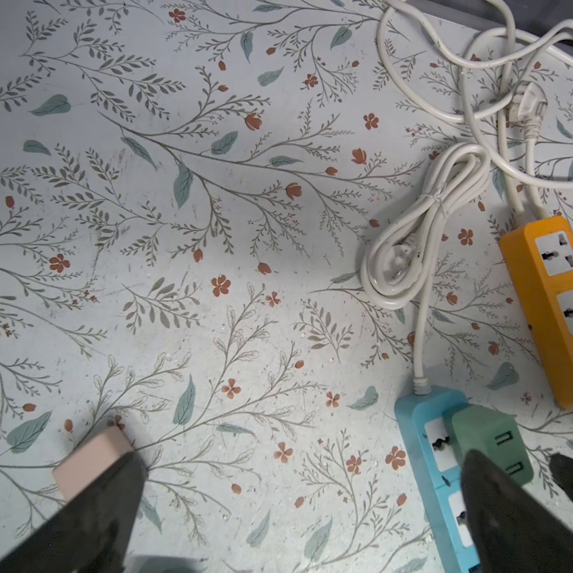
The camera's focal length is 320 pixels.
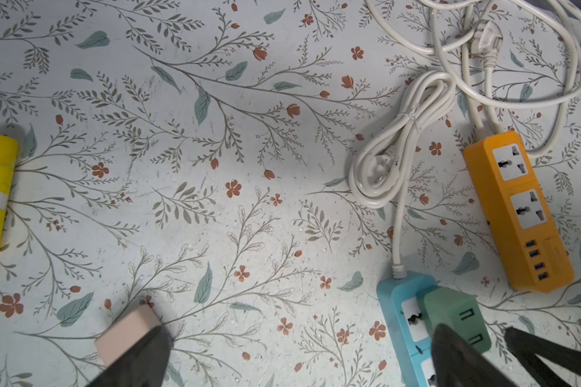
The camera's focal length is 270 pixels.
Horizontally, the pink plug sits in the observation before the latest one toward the left.
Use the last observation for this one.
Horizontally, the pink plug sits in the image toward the left.
